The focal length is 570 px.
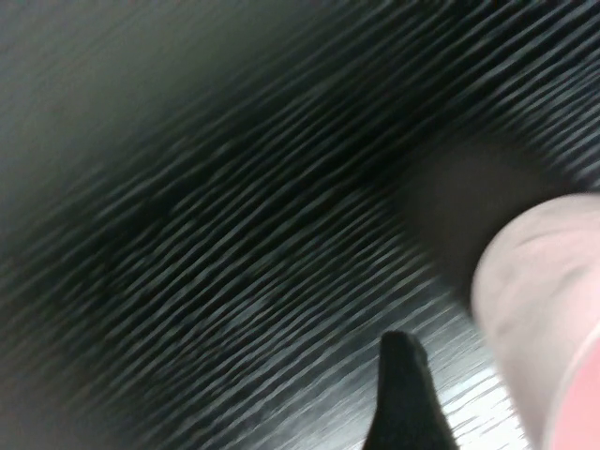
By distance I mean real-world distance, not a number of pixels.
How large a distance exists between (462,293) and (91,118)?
12.8 cm

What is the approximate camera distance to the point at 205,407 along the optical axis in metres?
0.19

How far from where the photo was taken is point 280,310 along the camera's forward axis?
185mm

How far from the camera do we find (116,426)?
192 mm

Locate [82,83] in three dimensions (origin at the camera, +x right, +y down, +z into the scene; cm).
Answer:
(-6.6, -4.4, 17.2)

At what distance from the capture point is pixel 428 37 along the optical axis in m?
0.17

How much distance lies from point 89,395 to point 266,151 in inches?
3.93

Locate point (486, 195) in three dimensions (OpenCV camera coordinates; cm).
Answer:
(5.7, -1.1, 17.9)

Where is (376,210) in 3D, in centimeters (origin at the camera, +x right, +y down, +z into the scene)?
(2.3, -0.6, 17.9)

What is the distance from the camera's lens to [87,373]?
189 mm

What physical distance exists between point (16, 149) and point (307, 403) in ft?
0.40

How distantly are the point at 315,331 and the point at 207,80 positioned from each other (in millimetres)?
86

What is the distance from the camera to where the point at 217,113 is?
174 millimetres

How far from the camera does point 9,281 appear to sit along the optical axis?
18.3cm

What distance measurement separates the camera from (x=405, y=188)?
0.18 metres

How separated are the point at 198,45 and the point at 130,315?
0.09m

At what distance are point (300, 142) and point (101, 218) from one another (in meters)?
0.07

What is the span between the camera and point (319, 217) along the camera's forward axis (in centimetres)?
18.0
